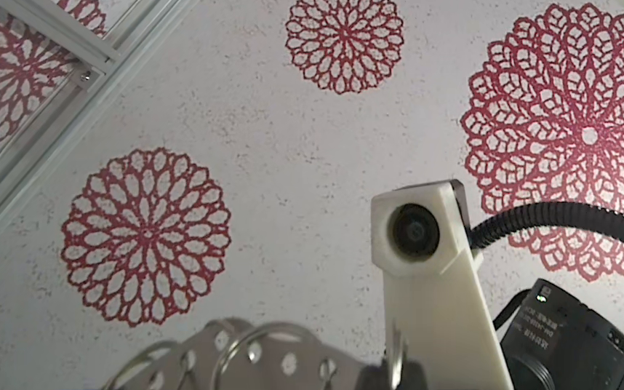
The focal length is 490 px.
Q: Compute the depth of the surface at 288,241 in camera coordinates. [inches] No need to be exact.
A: The range from the camera to the surface at 288,241 is 27 inches.
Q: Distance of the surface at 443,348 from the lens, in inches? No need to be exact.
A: From where the picture was taken, the surface at 443,348 is about 8 inches away.
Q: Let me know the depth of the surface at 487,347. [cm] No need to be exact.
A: The z-distance from the camera to the surface at 487,347 is 20 centimeters.
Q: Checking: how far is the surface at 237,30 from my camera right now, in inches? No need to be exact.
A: The distance between the lens and the surface at 237,30 is 27 inches.
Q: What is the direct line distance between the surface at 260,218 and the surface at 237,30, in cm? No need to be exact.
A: A string stretched from the surface at 260,218 to the surface at 237,30 would measure 25 centimeters.
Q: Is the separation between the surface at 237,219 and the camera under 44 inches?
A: yes
